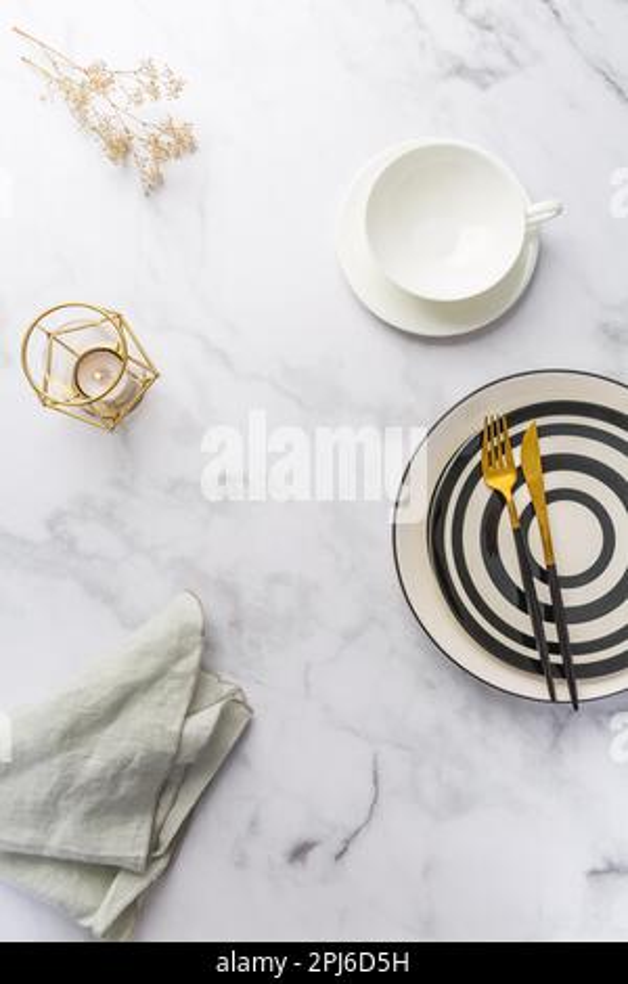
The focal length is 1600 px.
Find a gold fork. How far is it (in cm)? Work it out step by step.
Position in the image: (505, 486)
Edges: (490, 417), (553, 700)
Apparent size = √((553 - 490)² + (700 - 417)²) = 290 px
Physical size ≈ 20.8 cm
Distance = focal length · physical size / apparent size = 1600 · 20.8 / 290 = 114.8 cm
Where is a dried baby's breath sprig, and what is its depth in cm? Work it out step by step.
Position in the image: (120, 107)
Edges: (15, 32), (183, 155)
Apparent size = √((183 - 15)² + (155 - 32)²) = 208 px
Physical size ≈ 15.3 cm
Distance = focal length · physical size / apparent size = 1600 · 15.3 / 208 = 117.7 cm
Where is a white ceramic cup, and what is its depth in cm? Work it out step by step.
Position in the image: (451, 220)
Edges: (367, 227), (562, 210)
Apparent size = √((562 - 367)² + (227 - 210)²) = 196 px
Physical size ≈ 14.1 cm
Distance = focal length · physical size / apparent size = 1600 · 14.1 / 196 = 115.1 cm
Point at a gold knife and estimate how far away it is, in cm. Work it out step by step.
Position in the image: (549, 551)
Edges: (528, 428), (576, 708)
Apparent size = √((576 - 528)² + (708 - 428)²) = 284 px
Physical size ≈ 20.3 cm
Distance = focal length · physical size / apparent size = 1600 · 20.3 / 284 = 114.4 cm
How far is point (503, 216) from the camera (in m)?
1.146
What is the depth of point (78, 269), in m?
1.184
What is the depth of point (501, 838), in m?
1.171
